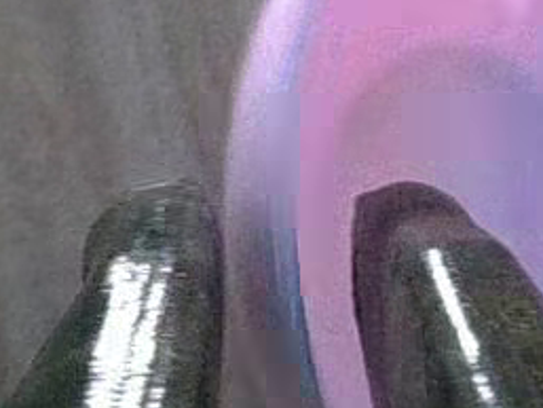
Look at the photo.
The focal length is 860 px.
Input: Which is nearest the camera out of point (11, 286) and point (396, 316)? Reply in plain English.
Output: Out of point (11, 286) and point (396, 316), closest to the camera is point (396, 316).
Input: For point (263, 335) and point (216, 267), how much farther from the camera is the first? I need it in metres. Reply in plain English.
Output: In this image, point (263, 335) is behind point (216, 267) by roughly 0.024 metres.
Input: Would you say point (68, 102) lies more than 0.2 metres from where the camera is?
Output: no
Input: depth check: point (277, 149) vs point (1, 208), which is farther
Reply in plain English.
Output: Of point (277, 149) and point (1, 208), the camera is farther from point (1, 208).
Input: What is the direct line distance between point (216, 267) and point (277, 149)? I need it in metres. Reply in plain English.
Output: The straight-line distance between point (216, 267) and point (277, 149) is 0.021 metres.
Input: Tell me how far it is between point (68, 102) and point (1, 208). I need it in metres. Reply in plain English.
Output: Point (1, 208) lies at a distance from point (68, 102) of about 0.025 metres.
